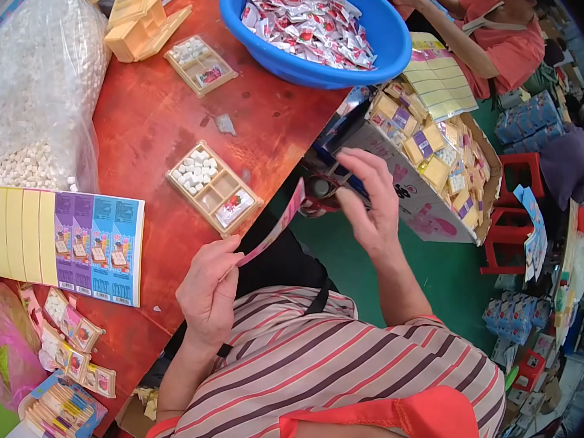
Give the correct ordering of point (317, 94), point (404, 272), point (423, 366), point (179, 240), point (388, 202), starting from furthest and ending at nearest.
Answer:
point (317, 94) → point (179, 240) → point (404, 272) → point (388, 202) → point (423, 366)

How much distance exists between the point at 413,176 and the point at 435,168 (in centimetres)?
7.4

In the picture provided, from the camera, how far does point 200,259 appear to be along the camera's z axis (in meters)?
0.234

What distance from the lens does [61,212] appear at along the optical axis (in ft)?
0.851

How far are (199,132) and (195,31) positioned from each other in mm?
247

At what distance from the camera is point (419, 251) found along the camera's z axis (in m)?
1.425

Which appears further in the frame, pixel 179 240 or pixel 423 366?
pixel 179 240

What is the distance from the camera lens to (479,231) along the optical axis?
2.041 feet

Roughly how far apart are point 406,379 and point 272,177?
321 millimetres

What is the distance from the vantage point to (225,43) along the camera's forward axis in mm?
362

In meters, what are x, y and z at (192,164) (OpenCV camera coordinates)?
(-0.147, -0.083, 0.336)

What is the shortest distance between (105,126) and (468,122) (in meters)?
1.017

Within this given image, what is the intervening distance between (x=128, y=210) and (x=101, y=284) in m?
0.135

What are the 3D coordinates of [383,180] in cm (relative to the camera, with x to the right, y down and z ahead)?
(10.2, -4.3, 25.4)

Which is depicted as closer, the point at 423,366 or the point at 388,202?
the point at 423,366

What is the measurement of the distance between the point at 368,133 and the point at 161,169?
1.592 feet

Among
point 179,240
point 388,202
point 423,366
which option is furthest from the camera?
point 179,240

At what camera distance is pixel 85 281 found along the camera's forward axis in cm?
28.5

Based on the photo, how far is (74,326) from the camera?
27.2 cm

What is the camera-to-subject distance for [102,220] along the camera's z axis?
0.292 m

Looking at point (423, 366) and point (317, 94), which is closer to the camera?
point (423, 366)

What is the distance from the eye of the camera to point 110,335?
305 mm

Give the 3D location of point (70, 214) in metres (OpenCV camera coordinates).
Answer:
(-0.350, -0.011, 0.268)
